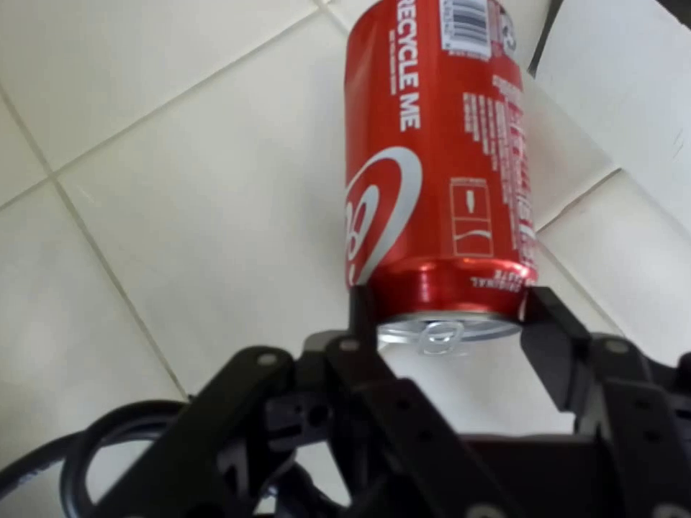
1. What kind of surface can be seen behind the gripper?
It is a surface of white tiles with visible grout lines.
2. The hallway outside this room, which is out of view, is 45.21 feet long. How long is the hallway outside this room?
The hallway is 45.21 feet long.
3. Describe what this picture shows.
A black gripper has its fingers on either side of a red soda can above a white tiled surface, with a black cable at the lower left.
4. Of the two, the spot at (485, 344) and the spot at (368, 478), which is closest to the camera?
The spot at (368, 478).
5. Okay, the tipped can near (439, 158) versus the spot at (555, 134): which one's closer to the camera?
The tipped can near (439, 158).
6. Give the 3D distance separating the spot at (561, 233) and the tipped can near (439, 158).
9.0 cm.
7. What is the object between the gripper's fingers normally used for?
It is normally used for holding a soft drink.
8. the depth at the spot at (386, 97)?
17.4 cm.
